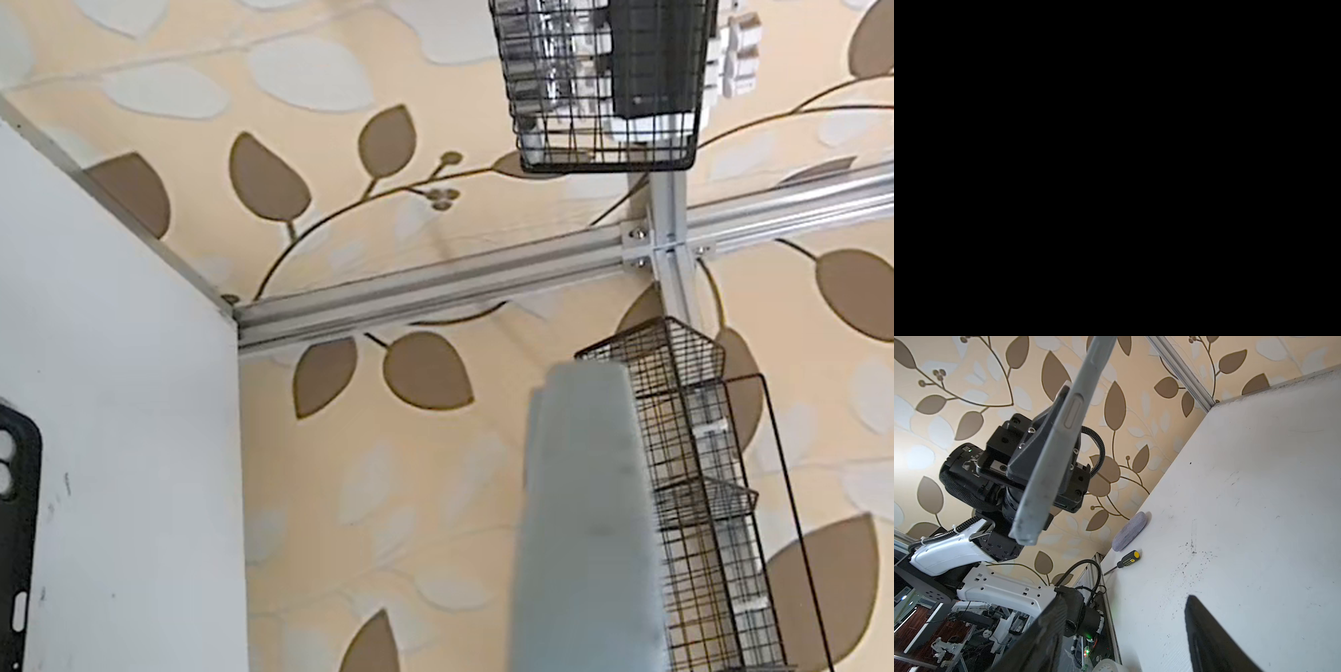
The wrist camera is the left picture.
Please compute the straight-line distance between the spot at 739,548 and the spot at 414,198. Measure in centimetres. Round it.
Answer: Taking depth into account, the spot at 739,548 and the spot at 414,198 are 39 centimetres apart.
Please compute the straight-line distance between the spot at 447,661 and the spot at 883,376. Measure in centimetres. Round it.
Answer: Taking depth into account, the spot at 447,661 and the spot at 883,376 are 45 centimetres apart.
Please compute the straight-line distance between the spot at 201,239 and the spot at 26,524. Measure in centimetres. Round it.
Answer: Taking depth into account, the spot at 201,239 and the spot at 26,524 are 33 centimetres apart.
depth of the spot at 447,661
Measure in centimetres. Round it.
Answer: From the viewpoint of this photo, the spot at 447,661 is 77 centimetres away.
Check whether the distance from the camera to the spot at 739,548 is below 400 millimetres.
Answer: No.
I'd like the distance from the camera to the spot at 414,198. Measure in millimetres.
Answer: The depth of the spot at 414,198 is 777 millimetres.
